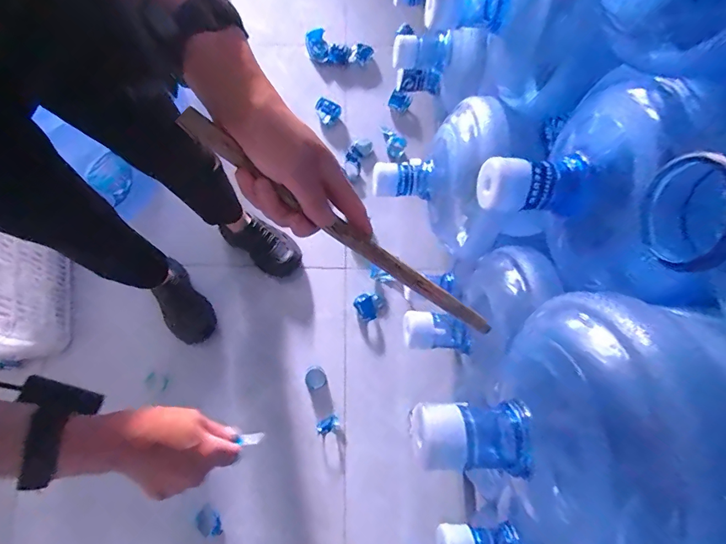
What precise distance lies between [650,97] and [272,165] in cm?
36.4

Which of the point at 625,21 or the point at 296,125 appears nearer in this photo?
the point at 296,125

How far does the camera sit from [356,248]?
35.8 centimetres

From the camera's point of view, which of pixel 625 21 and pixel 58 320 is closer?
pixel 625 21

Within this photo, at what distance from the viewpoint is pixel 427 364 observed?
106.9 cm

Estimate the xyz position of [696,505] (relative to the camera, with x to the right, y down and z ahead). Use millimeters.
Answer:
(386, 275, 531)

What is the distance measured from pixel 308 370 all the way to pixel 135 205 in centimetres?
64.0

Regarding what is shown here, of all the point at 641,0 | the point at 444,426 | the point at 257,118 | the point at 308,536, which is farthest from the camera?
the point at 308,536

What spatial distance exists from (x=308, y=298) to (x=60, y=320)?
25.24 inches

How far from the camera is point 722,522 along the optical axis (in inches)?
20.09

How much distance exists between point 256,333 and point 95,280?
485 millimetres

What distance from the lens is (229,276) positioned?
1.100m

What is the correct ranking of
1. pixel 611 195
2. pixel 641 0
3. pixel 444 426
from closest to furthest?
pixel 444 426 → pixel 641 0 → pixel 611 195

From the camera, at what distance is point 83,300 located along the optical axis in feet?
3.409

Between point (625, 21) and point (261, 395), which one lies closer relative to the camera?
point (625, 21)

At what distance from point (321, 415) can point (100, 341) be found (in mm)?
623

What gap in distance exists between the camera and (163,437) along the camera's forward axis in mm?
355

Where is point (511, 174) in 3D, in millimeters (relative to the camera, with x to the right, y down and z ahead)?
(149, -100, 442)

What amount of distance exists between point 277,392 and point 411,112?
92.0 cm

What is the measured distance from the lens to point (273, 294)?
1.111 meters

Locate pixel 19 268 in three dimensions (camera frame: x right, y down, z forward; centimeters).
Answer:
(-78.4, -0.8, 84.7)

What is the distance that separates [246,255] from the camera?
1.117 metres

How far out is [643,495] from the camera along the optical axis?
563 mm
